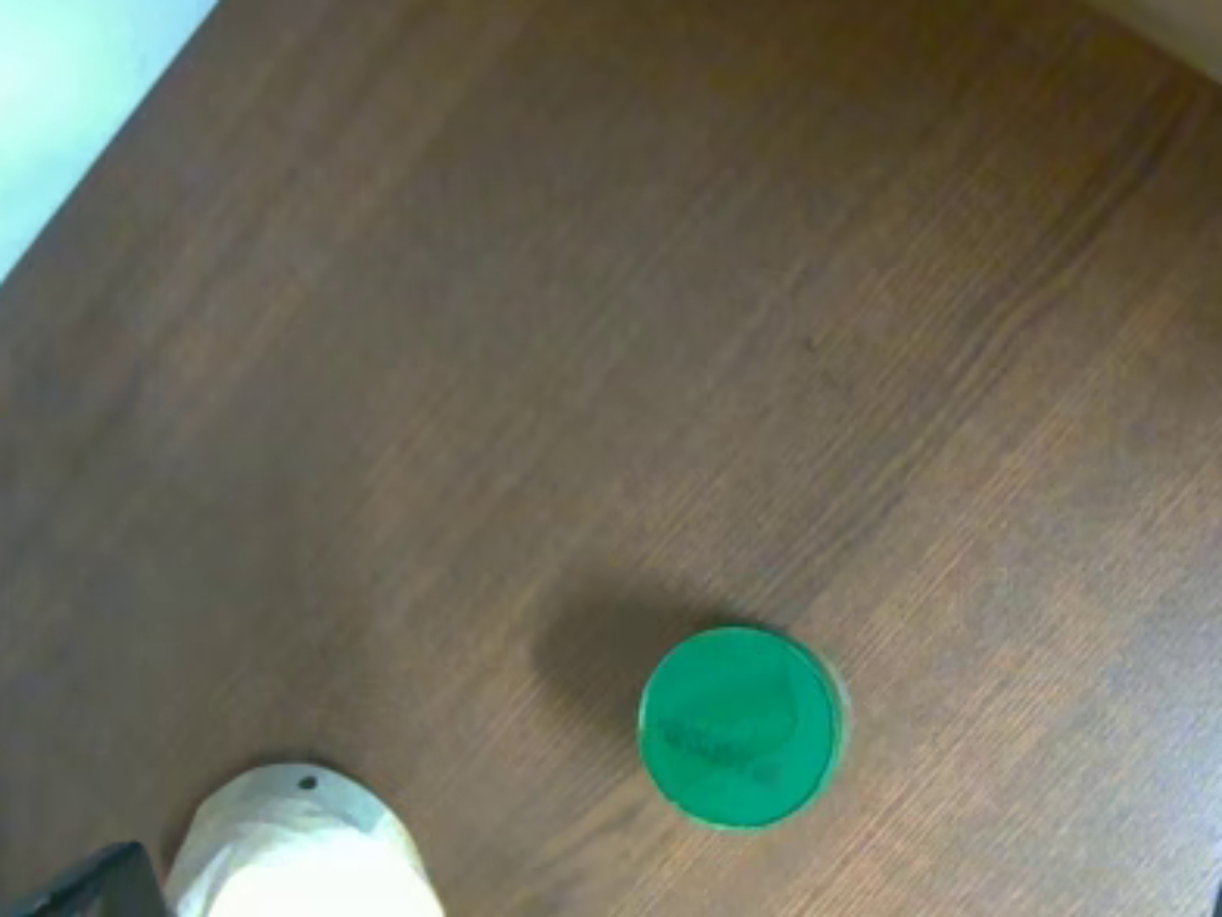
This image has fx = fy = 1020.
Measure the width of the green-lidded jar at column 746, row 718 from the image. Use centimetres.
6.8 centimetres
